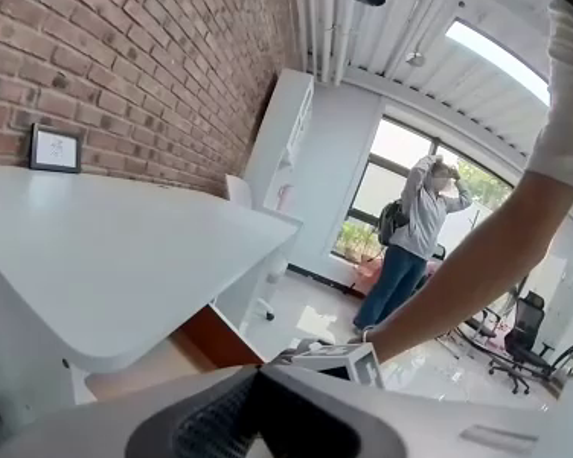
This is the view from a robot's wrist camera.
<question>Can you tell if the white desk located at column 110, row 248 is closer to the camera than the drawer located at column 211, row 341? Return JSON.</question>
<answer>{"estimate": true}</answer>
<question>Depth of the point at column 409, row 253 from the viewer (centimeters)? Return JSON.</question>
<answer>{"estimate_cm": 187.0}</answer>
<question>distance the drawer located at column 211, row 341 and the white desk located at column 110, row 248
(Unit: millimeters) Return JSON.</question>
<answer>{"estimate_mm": 325}</answer>
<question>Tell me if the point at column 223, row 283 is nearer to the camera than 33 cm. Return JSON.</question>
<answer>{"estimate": true}</answer>
